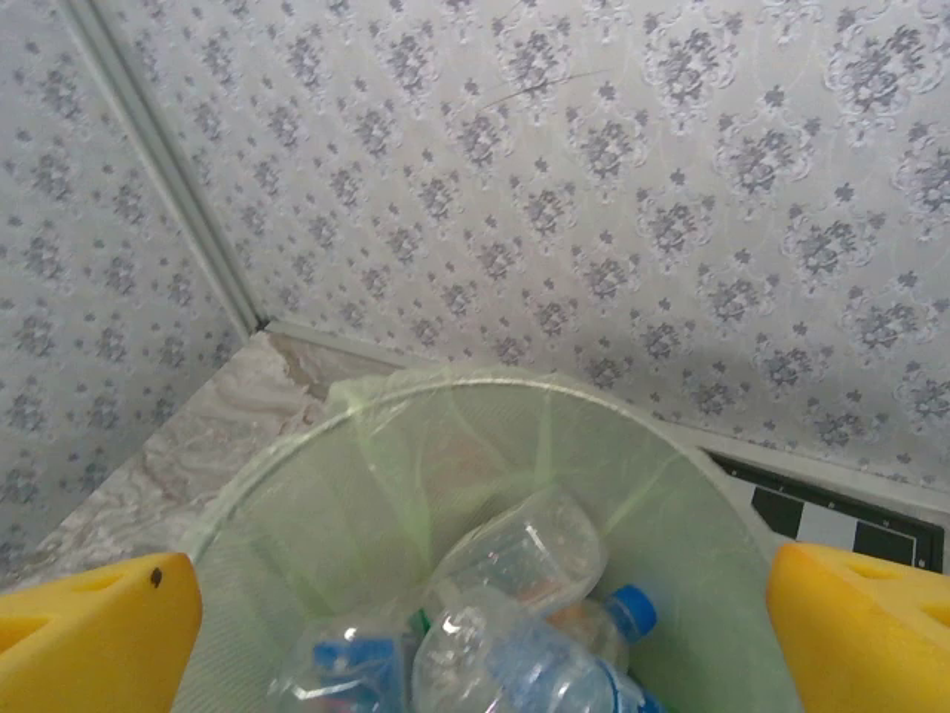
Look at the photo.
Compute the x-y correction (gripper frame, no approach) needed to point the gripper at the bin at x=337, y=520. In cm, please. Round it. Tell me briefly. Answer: The gripper should go 8 centimetres left and 16 centimetres down.
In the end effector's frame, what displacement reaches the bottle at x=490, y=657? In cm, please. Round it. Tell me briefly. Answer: Move 1 centimetre right, 16 centimetres down and 10 centimetres forward.
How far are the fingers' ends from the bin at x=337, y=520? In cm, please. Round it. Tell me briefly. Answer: Around 26 centimetres, I'd say.
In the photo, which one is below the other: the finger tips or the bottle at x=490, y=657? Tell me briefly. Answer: In the photo, the bottle at x=490, y=657 is below the finger tips.
